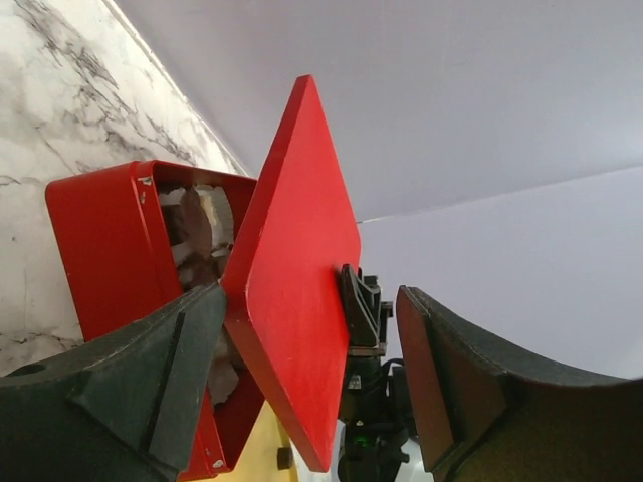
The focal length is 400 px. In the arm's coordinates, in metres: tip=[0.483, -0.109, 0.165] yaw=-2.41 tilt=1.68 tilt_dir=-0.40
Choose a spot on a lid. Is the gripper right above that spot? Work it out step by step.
Lid: at (297, 236)
Where the gripper would land: left of the image
Gap right in the image ≈ 0.012 m
Gap up in the image ≈ 0.094 m
Image right, in the arm's axes = (cos(yaw), sin(yaw)) = (cos(-2.41), sin(-2.41)) = (-0.744, -0.668)
Image up, in the arm's axes = (-sin(yaw), cos(yaw)) = (0.668, -0.744)
Move = gap right × image right + gap up × image up = 0.012 × (-0.744, -0.668) + 0.094 × (0.668, -0.744) = (0.054, -0.078) m
Goal = tip + move = (0.483, -0.109) + (0.054, -0.078) = (0.537, -0.187) m
Distance to move = √(0.054² + (-0.078)²) = 0.095 m
Lined up (within 0.02 m)? 0.095 ≥ 0.02, so no
